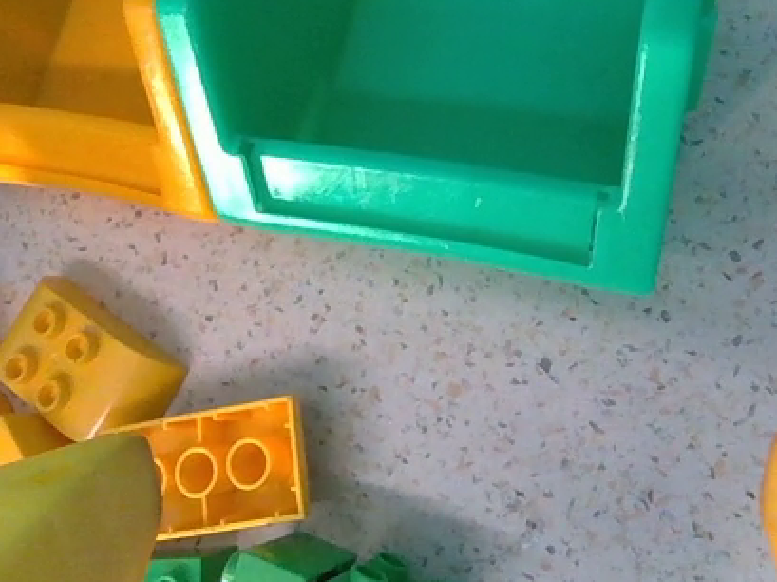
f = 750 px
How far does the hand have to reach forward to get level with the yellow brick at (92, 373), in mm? 108 mm.
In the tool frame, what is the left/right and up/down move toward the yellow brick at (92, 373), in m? 0.109 m left; 0.075 m down.
